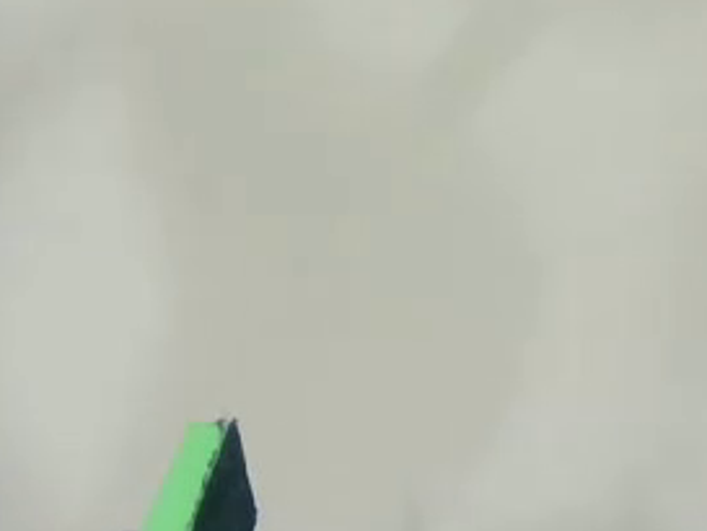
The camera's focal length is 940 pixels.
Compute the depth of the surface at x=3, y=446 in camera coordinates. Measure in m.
0.399 metres.
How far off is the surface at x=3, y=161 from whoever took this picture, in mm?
348 millimetres.
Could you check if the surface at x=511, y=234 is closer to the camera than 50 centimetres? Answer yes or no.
Yes.
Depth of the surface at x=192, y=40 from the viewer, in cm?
32.9 centimetres.
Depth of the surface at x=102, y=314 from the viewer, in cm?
37.2 centimetres.
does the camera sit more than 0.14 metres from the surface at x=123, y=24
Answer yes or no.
Yes.
